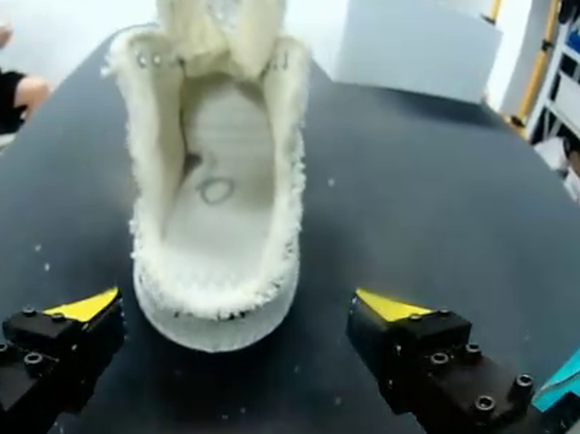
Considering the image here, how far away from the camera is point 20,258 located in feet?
0.417

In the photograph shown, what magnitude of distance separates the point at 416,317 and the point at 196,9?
20.3 cm

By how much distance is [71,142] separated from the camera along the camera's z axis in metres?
0.208

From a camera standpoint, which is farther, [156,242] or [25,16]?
[25,16]

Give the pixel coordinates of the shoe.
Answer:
(212, 167)

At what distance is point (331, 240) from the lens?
0.181 metres

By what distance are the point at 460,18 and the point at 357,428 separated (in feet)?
1.537

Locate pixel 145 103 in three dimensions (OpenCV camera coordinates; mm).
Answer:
(-69, -55, 128)

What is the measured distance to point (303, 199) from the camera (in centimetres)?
20.2

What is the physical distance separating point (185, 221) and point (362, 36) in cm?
31.3

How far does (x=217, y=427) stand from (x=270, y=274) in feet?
0.229

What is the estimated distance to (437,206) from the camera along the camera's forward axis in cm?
21.9

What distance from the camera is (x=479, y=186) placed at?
25.1 cm

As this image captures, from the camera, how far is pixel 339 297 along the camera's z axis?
6.09 inches

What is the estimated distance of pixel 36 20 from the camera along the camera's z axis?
37.19 inches

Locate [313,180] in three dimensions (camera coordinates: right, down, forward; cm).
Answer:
(1.7, -2.5, 21.6)

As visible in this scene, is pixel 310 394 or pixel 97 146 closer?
pixel 310 394

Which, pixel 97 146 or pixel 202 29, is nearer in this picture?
pixel 202 29
